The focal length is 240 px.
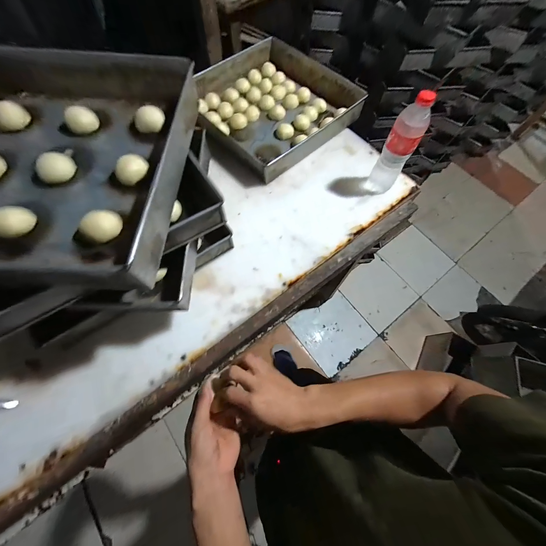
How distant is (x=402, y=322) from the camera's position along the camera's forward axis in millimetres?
1403

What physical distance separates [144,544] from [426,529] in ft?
4.904

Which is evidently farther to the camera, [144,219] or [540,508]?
[144,219]

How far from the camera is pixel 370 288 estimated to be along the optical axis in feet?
4.839

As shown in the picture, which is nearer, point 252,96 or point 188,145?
point 188,145

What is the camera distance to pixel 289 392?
324 mm

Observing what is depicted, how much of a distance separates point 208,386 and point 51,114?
0.568 metres

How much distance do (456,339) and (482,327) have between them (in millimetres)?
367

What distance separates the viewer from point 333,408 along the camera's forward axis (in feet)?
1.060

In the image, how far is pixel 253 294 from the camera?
1.692ft

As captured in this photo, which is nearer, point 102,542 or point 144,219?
point 144,219

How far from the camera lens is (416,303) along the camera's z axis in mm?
1452

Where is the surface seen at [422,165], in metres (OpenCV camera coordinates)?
(1.062, -0.763, 1.699)

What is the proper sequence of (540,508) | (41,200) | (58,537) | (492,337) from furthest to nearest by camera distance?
(492,337)
(58,537)
(41,200)
(540,508)

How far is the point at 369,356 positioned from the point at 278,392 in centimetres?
115.8

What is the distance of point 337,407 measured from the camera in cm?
32.4

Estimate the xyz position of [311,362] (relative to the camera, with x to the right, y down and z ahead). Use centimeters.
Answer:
(20.9, 48.8, 129.4)

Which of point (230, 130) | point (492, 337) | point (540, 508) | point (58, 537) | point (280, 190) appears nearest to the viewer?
point (540, 508)

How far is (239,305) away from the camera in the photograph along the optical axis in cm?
50.6

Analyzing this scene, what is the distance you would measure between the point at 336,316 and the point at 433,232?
36.24 inches

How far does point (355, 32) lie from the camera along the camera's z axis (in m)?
1.143

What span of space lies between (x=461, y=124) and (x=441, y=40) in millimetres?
644

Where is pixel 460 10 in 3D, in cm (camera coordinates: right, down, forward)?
(69.8, -97.8, 88.9)
